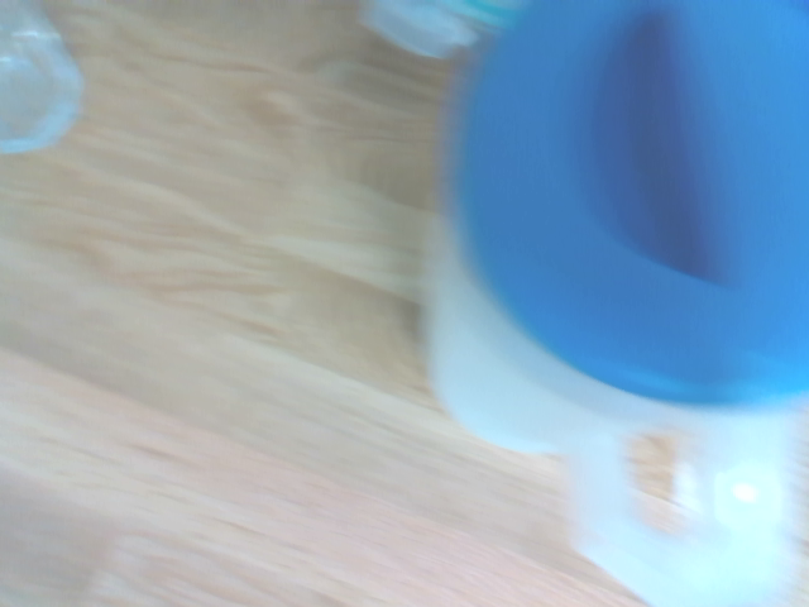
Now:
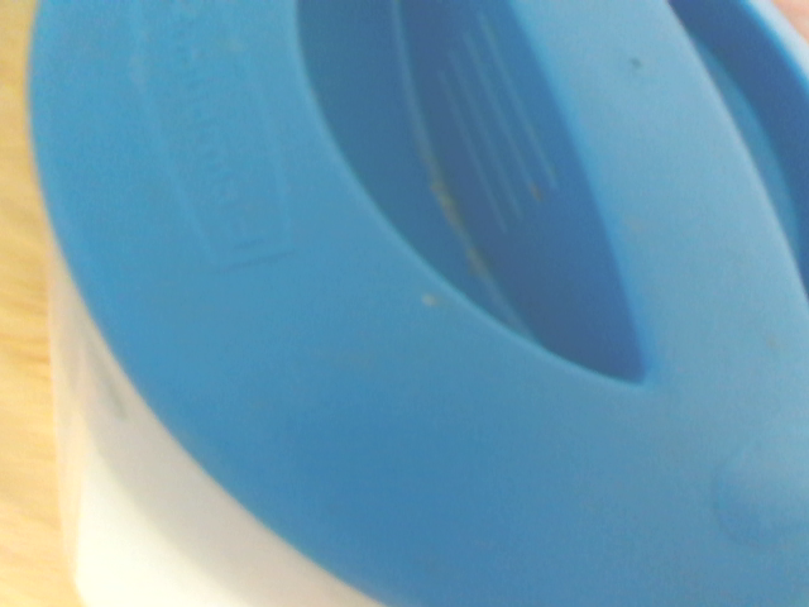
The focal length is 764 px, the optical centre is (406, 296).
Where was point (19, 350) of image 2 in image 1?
[183, 282]
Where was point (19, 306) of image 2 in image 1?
[175, 243]
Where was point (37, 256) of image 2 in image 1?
[182, 194]
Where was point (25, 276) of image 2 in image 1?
[175, 214]
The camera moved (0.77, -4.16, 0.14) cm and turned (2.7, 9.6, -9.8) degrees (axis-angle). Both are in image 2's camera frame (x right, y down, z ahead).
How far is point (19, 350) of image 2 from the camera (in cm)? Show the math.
Match in image 1: (183, 282)
Lens distortion: small
Corrected for the turn = (183, 282) rotated by (-2.7, -9.6, 9.8) degrees = (39, 267)
Disparity in y = 267 - 350 = -83 px
Pixels from centre = 267 - 296 = -29 px
Depth = (focal length * move down - pixels from centre * move ahead) / disparity = (764 * (-4.16) - (-29) * 0.14) / (-83) = (-3178.24 - (-4.06)) / (-83) = -3174.18 / (-83) = 38.2 cm
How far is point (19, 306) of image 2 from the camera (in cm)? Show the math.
Match in image 1: (175, 243)
Lens distortion: small
Corrected for the turn = (175, 243) rotated by (-2.7, -9.6, 9.8) degrees = (39, 224)
Disparity in y = 224 - 306 = -82 px
Pixels from centre = 224 - 296 = -72 px
Depth = (focal length * move down - pixels from centre * move ahead) / disparity = (764 * (-4.16) - (-72) * 0.14) / (-82) = (-3178.24 - (-10.08)) / (-82) = -3168.16 / (-82) = 38.6 cm
